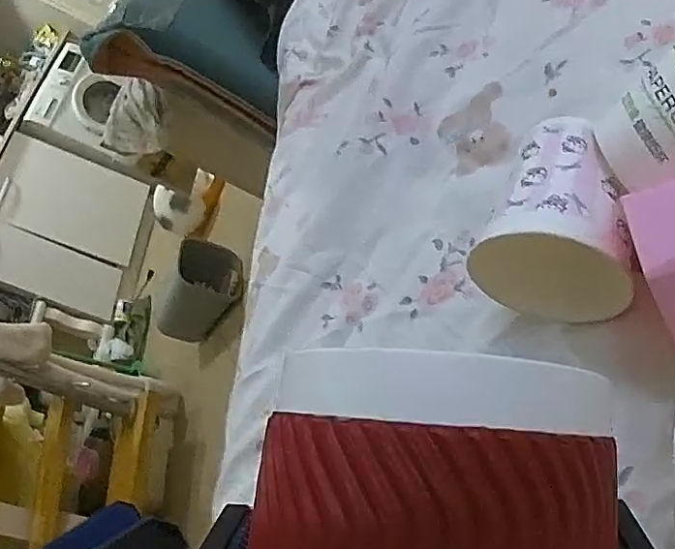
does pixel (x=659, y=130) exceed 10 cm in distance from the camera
yes
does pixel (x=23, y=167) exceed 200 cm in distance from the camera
yes
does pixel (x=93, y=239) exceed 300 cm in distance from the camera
no
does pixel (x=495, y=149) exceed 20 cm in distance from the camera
yes
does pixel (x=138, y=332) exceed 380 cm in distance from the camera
no
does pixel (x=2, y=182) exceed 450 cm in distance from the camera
no
